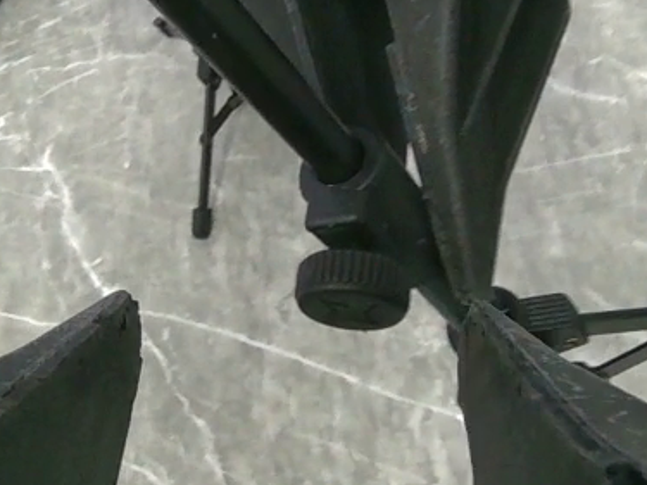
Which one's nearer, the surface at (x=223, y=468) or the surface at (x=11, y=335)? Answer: The surface at (x=223, y=468)
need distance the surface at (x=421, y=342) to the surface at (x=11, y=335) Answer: Approx. 302 mm
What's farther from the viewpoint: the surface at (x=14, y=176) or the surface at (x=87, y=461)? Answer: The surface at (x=14, y=176)
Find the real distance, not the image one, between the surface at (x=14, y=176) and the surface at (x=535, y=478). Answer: Approx. 579 mm
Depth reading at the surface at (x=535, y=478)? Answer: Approx. 95 mm
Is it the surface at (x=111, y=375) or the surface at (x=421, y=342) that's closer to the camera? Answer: The surface at (x=111, y=375)
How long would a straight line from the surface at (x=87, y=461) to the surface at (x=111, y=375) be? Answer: Approx. 16 mm
